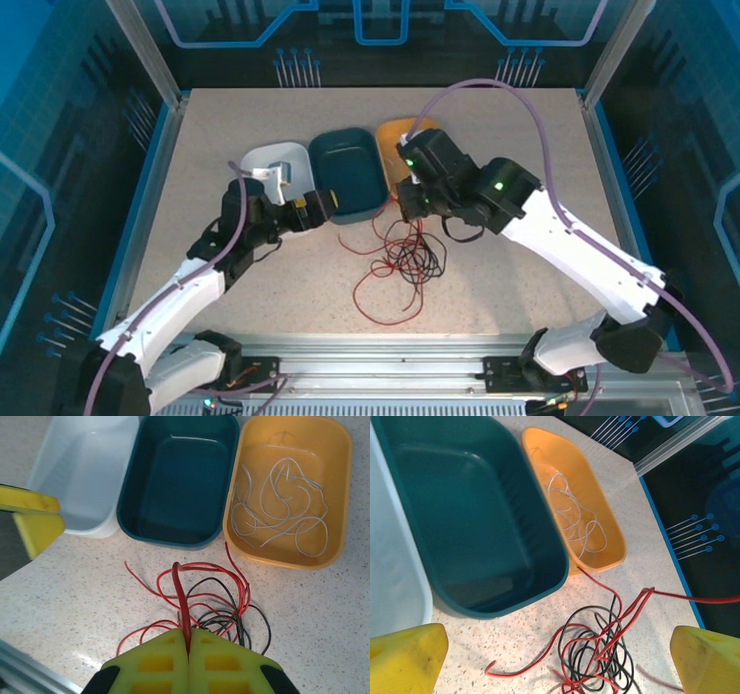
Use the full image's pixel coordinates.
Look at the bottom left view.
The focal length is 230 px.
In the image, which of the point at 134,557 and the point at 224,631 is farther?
the point at 134,557

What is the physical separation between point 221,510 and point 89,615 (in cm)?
28.1

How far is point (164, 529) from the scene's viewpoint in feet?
1.29

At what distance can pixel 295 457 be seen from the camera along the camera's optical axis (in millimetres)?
396

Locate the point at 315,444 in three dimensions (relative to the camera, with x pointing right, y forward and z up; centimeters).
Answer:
(21.7, 37.7, 19.0)

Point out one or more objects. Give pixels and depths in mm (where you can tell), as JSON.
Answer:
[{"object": "orange tray", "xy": [324, 451], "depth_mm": 373}, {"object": "whitish cable", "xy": [283, 514]}, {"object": "red cable", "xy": [179, 584]}, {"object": "teal tray", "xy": [179, 491], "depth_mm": 407}, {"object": "bench", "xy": [324, 612], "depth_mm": 339}]

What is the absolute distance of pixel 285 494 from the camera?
1.255ft

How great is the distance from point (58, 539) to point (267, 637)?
15.56 inches

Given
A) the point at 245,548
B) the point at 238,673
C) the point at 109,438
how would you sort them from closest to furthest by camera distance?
the point at 238,673 < the point at 245,548 < the point at 109,438

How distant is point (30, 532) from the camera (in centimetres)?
15.6

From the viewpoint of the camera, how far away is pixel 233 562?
14.57 inches

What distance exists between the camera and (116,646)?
0.36 metres

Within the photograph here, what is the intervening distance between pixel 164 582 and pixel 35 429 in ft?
1.45

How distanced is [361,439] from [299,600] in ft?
1.02

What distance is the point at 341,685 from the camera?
1.034 feet

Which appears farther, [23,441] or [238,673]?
[23,441]

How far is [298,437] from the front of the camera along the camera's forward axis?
378mm

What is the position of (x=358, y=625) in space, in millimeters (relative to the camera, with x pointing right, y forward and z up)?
(255, 330, -100)
